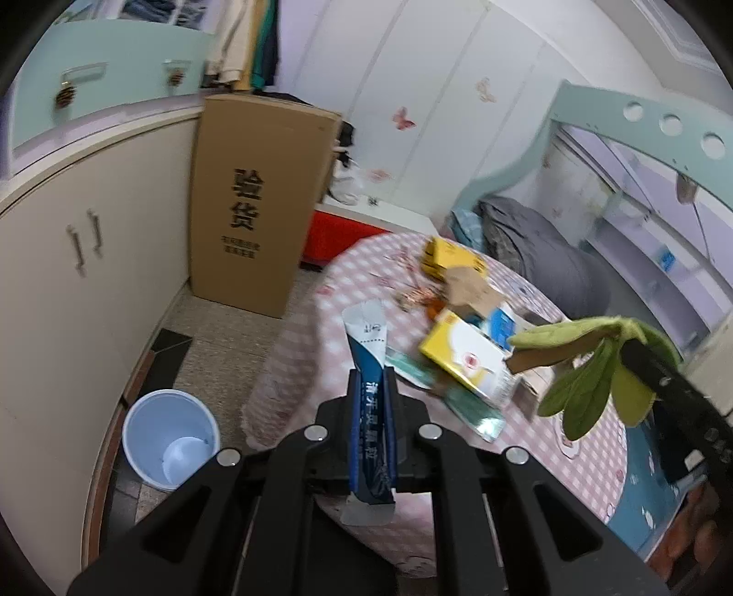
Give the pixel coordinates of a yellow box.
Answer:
(447, 259)

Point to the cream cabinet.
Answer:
(69, 275)

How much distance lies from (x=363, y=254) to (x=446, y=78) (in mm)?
1396

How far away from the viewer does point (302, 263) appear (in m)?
1.509

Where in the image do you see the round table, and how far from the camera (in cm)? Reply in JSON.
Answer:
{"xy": [293, 349], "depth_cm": 34.7}

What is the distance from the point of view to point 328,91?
1.132 metres

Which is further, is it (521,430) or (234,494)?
(521,430)

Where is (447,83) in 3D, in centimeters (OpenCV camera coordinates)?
(41.8, -118.3, 110.8)

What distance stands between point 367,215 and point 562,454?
127.1cm

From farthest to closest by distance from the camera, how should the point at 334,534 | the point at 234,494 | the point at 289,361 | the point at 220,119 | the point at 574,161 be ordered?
the point at 574,161
the point at 220,119
the point at 289,361
the point at 334,534
the point at 234,494

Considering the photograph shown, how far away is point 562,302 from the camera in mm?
1168

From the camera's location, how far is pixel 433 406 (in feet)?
0.773

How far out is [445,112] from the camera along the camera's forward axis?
4.013 ft

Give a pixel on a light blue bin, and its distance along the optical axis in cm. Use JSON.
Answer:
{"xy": [170, 440], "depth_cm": 61.4}

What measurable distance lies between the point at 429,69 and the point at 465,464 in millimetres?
1643

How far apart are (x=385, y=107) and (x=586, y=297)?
1458 mm

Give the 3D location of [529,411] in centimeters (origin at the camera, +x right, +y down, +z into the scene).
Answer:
(18.6, 12.1, 27.2)

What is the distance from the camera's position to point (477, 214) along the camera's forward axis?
153.8 cm

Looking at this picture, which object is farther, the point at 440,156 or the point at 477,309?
the point at 440,156

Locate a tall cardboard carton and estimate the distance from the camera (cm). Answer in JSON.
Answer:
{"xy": [257, 202], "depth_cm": 83.8}

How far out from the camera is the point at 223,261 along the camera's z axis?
97.7 centimetres

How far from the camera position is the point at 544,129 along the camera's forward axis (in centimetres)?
119.9
